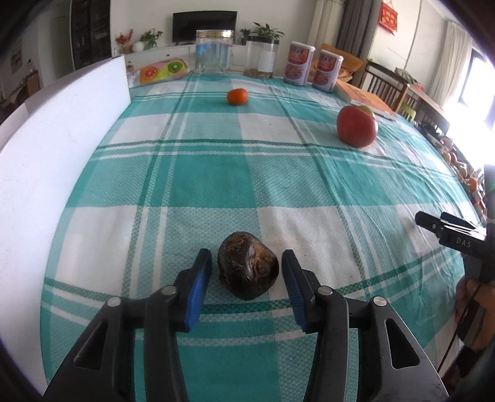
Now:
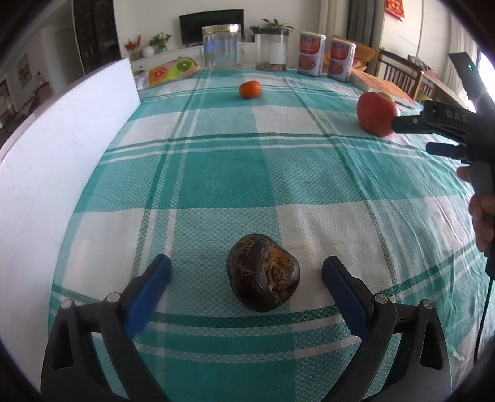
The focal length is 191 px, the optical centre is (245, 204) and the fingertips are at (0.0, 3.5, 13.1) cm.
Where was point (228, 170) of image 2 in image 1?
[214, 174]
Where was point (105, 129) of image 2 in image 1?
[97, 126]
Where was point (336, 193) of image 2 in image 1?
[311, 198]
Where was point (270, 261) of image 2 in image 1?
[255, 257]
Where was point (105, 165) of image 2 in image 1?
[97, 162]
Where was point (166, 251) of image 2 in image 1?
[158, 245]
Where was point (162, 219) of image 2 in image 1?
[154, 215]
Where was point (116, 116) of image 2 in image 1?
[107, 114]
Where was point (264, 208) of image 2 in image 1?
[246, 209]
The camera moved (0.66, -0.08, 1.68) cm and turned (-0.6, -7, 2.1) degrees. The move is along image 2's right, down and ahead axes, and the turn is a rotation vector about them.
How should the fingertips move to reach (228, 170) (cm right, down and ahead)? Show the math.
Same point in image 1: (214, 174)
Lens distortion: small
Corrected for the turn = (214, 174) rotated by (0.6, 7, -2.1) degrees = (236, 173)
Parallax in x = 236 - 228 = 8 px, too small to triangulate
Estimated depth ≈ 16.2 cm
Right of the camera = (x - centre x) * depth / focal length = (228 - 245) * 16.2 / 191 = -1.4 cm
Down from the camera = (y - centre y) * depth / focal length = (170 - 204) * 16.2 / 191 = -2.9 cm
From the fingertips = (right, down, depth) - fingertips = (-1.4, -2.9, 16.2) - (0.0, 3.5, 13.1) = (-1.4, -6.4, 3.1) cm
Would closing now pinch that exact spot? no
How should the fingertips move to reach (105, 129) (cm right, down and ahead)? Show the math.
Same point in image 1: (97, 126)
Lens distortion: too large to triangulate
Estimated depth ≈ 19.1 cm
Right of the camera ≈ -18.7 cm
Down from the camera ≈ -10.1 cm
From the fingertips = (right, down, depth) - fingertips = (-18.7, -10.1, 19.1) - (0.0, 3.5, 13.1) = (-18.7, -13.6, 6.0) cm
Would closing now pinch that exact spot? no
